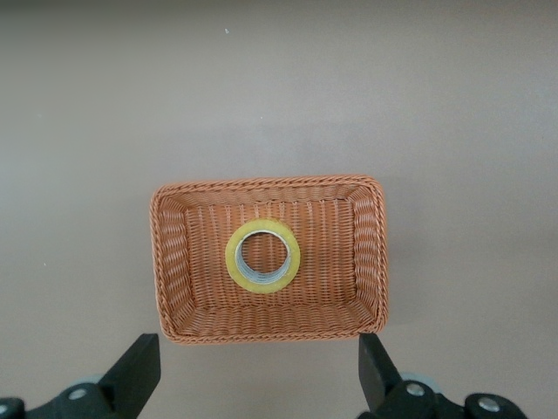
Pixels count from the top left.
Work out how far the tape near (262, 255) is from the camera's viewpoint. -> 0.565 metres or so.
